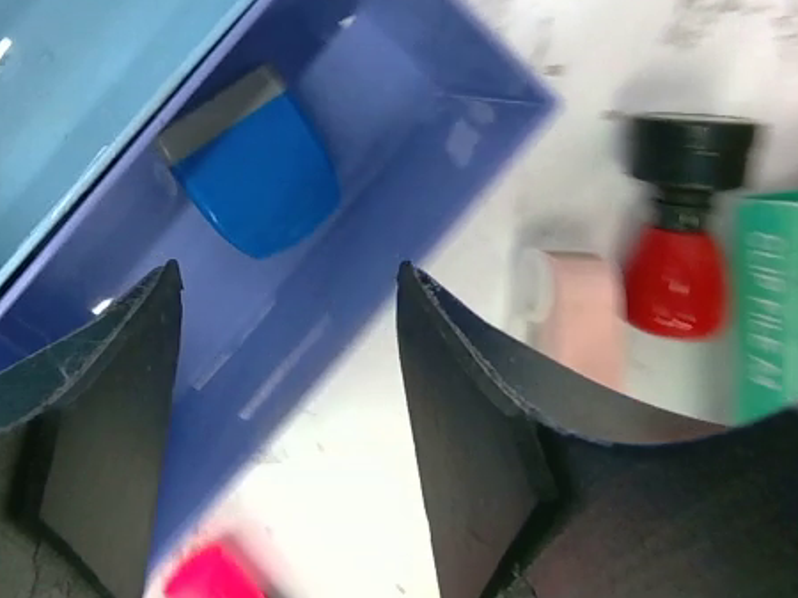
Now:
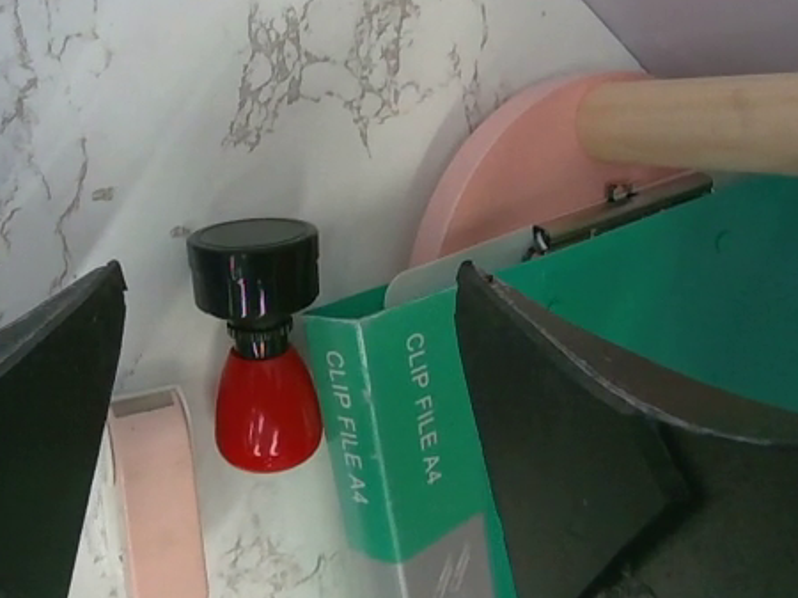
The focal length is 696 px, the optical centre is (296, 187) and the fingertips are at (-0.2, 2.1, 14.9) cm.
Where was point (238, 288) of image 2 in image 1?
[691, 157]
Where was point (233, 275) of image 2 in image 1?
[688, 145]
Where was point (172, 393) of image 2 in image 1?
[591, 252]
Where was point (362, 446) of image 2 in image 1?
[778, 327]
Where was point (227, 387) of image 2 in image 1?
[640, 254]
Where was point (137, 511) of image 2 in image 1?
[576, 339]
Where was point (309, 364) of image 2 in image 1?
[727, 247]
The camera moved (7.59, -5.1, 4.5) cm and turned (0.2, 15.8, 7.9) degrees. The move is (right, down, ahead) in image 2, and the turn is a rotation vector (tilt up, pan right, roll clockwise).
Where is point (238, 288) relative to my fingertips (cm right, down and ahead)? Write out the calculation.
In image 1: (691, 157)
Lens distortion: small
With the camera's turn undone = (691, 157) rotated by (-0.2, -15.8, -7.9) degrees = (461, 126)
Disparity in x = 461 − 238 = 223 px
Pixels from centre = 461 − 296 = 165 px
Depth = (focal length × move right − pixels from centre × move ahead) / disparity = (696 × 7.59 − 165 × 4.5) / 223 = (5282.64 − 742.5) / 223 = 4540.14 / 223 = 20.4 cm
Right of the camera = (x − centre x) × depth / focal length = (238 − 296) × 20.4 / 696 = -1.7 cm
Down from the camera = (y − centre y) × depth / focal length = (288 − 187) × 20.4 / 696 = 3.0 cm
From the fingertips = (right, down, depth) − fingertips = (-1.7, 3.0, 20.4) − (-0.2, 2.1, 14.9) = (-1.5, 0.9, 5.5) cm
Between the fingers? no
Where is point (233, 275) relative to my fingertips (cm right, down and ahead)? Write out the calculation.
In image 1: (688, 145)
Lens distortion: small
With the camera's turn undone = (688, 145) rotated by (-0.2, -15.8, -7.9) degrees = (457, 116)
Disparity in x = 457 − 233 = 224 px
Pixels from centre = 457 − 296 = 161 px
Depth = (focal length × move right − pixels from centre × move ahead) / disparity = (696 × 7.59 − 161 × 4.5) / 224 = (5282.64 − 724.5) / 224 = 4558.14 / 224 = 20.3 cm
Right of the camera = (x − centre x) × depth / focal length = (233 − 296) × 20.3 / 696 = -1.8 cm
Down from the camera = (y − centre y) × depth / focal length = (275 − 187) × 20.3 / 696 = 2.6 cm
From the fingertips = (right, down, depth) − fingertips = (-1.8, 2.6, 20.3) − (-0.2, 2.1, 14.9) = (-1.6, 0.5, 5.4) cm
Between the fingers? no
